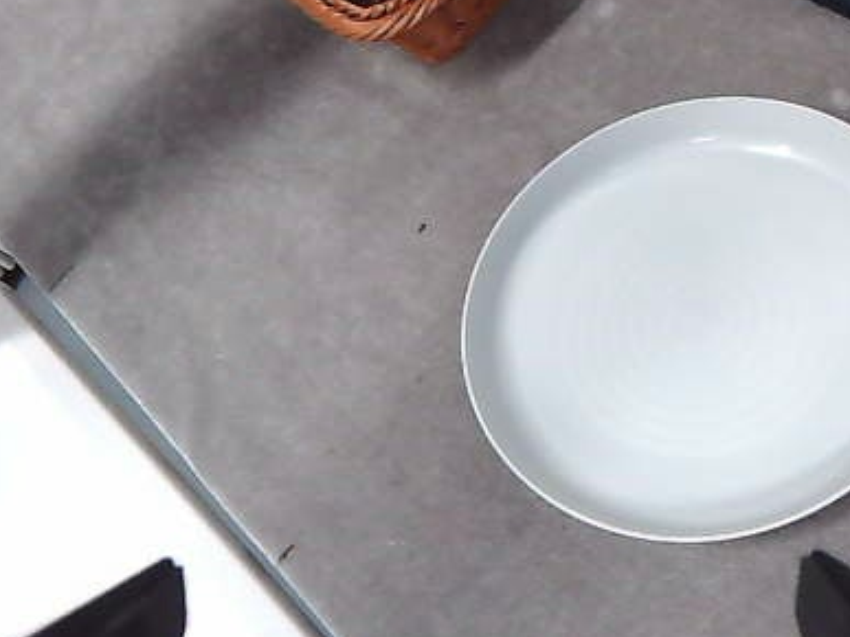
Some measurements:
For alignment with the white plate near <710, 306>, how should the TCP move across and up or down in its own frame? Move 86 mm right and 54 mm down.
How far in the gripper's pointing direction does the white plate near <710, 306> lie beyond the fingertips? 265 mm along the approach axis.
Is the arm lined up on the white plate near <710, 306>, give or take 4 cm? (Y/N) N
